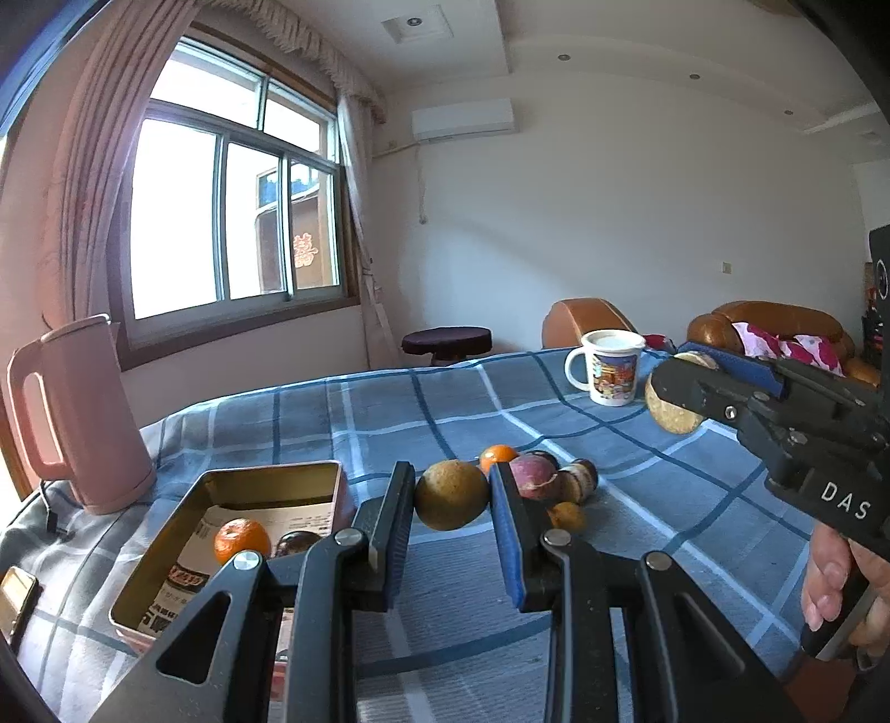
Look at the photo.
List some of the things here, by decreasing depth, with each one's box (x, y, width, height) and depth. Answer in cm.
dark brown stool: [402, 326, 90, 39]; 220.9 cm
white air conditioner: [412, 98, 104, 44]; 200.1 cm
brown leather sofa: [542, 298, 94, 51]; 151.6 cm
white printed mug: [565, 330, 81, 77]; 44.1 cm

